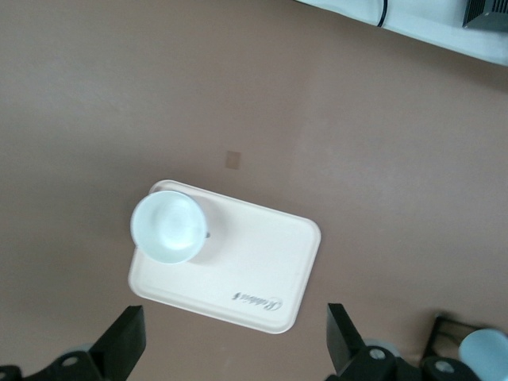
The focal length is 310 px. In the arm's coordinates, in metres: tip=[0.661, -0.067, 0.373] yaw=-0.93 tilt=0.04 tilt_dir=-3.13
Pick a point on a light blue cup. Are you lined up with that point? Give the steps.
Light blue cup: at (168, 221)
Going straight down, the gripper lands at: (255, 203)
Offset right in the image ≈ -0.151 m
Offset up in the image ≈ -0.026 m
Image right, in the arm's axes = (cos(yaw), sin(yaw)) = (cos(-0.93), sin(-0.93)) = (0.598, -0.802)
Image up, in the arm's axes = (-sin(yaw), cos(yaw)) = (0.802, 0.598)
Move = offset right × image right + offset up × image up = -0.151 × (0.598, -0.802) + (-0.026) × (0.802, 0.598) = (-0.111, 0.106) m
Goal = tip + move = (0.661, -0.067) + (-0.111, 0.106) = (0.550, 0.039) m
Distance to move = √((-0.111)² + 0.106²) = 0.153 m
Lined up (within 0.02 m)? 0.153 ≥ 0.02, so no
